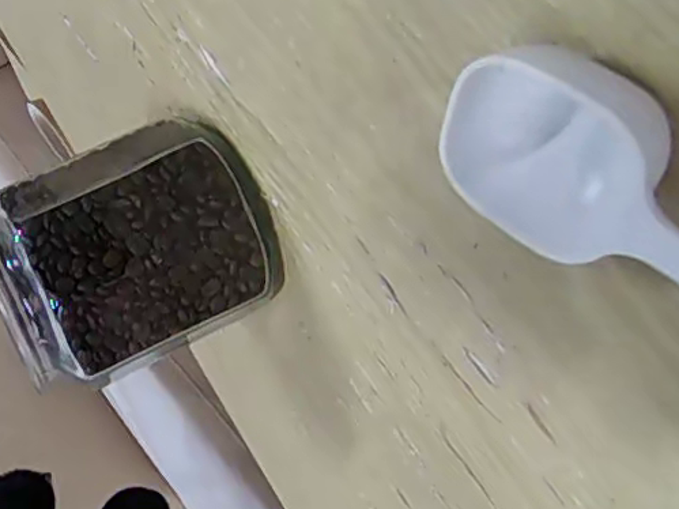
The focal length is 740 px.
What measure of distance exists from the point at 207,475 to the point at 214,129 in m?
0.388

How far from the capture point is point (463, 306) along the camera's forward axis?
0.275 metres

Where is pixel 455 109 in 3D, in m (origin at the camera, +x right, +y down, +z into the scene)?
(0.024, -0.033, 0.187)

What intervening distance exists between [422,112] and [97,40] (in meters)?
0.344

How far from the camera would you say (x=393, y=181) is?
0.275m

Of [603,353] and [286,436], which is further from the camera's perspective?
[286,436]

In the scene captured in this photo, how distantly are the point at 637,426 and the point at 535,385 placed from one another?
3.6 cm

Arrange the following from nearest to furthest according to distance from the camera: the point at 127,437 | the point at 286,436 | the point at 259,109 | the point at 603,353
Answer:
the point at 603,353 < the point at 259,109 < the point at 286,436 < the point at 127,437

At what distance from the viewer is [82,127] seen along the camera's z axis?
0.684 meters

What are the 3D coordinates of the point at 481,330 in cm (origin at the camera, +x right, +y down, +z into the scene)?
(4.4, 2.5, 27.4)

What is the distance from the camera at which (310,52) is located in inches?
11.12

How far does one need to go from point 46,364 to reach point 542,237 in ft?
0.807

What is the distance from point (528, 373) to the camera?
0.263m

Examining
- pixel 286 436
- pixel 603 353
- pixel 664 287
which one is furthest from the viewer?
pixel 286 436

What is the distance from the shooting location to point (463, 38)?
215 mm

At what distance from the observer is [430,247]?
0.904 ft

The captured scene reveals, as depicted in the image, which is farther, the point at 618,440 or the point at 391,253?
the point at 391,253

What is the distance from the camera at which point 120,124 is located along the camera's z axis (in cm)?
55.6

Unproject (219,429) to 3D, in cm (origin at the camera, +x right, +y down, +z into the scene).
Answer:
(-11.1, 16.5, 69.8)

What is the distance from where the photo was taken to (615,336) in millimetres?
222

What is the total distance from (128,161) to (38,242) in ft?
0.209

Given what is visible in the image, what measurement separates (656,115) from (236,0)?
189 mm

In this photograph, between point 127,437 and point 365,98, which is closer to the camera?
point 365,98
